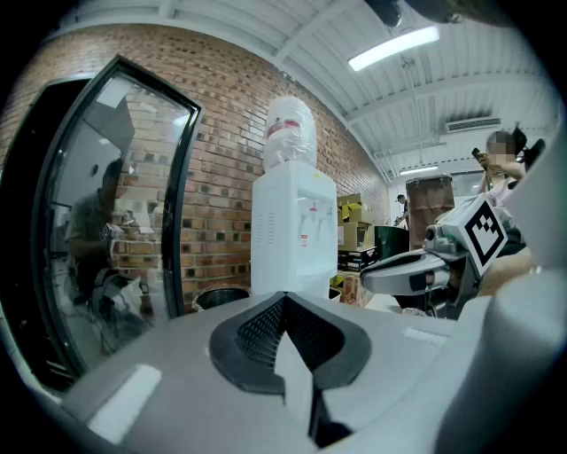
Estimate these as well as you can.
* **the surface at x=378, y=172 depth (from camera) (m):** 3.385
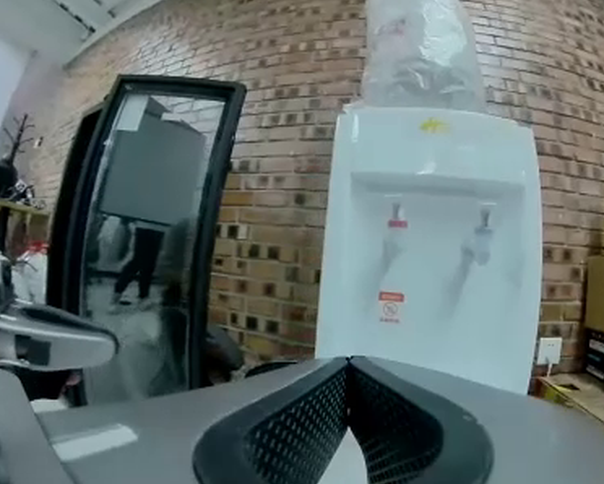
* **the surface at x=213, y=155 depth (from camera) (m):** 0.572
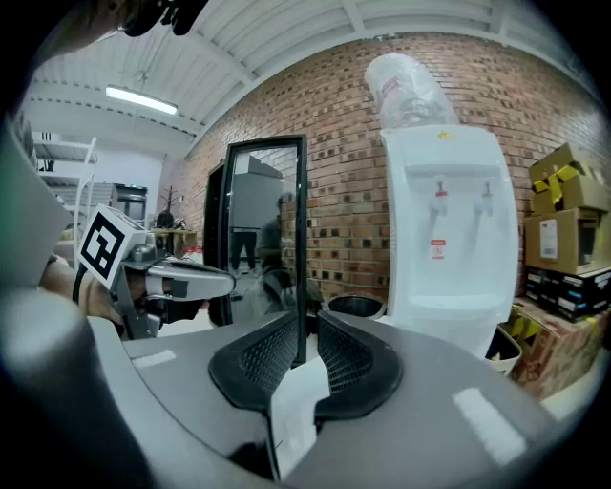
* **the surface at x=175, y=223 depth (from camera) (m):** 1.740
